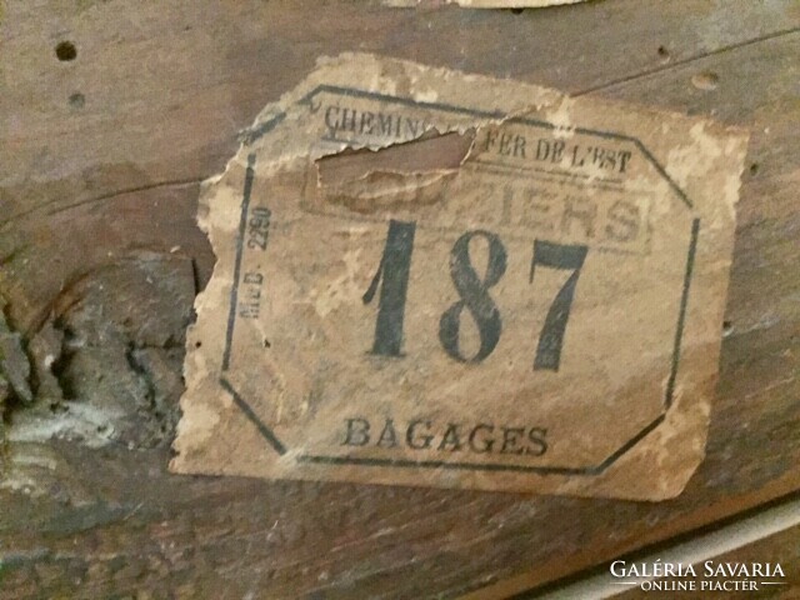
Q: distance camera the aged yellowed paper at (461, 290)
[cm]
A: 15.7 cm.
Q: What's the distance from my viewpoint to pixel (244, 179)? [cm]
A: 14.9 cm.
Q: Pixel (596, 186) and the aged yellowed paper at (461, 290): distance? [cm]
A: 2.6 cm.
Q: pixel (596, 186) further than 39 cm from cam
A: No.
